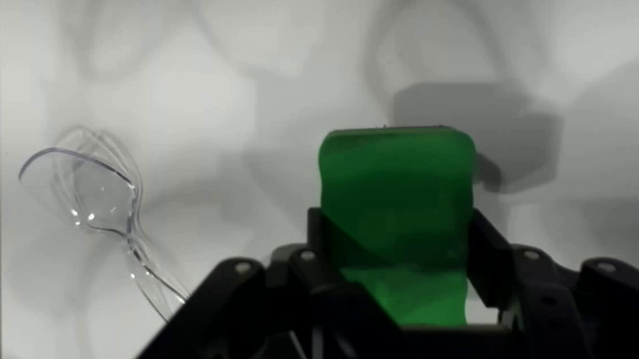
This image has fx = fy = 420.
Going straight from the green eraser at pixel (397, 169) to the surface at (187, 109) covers 15.6 cm.
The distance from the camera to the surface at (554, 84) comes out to 19.5 cm.
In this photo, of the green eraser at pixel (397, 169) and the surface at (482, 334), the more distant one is the green eraser at pixel (397, 169).
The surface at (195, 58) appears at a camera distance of 24.8 cm.
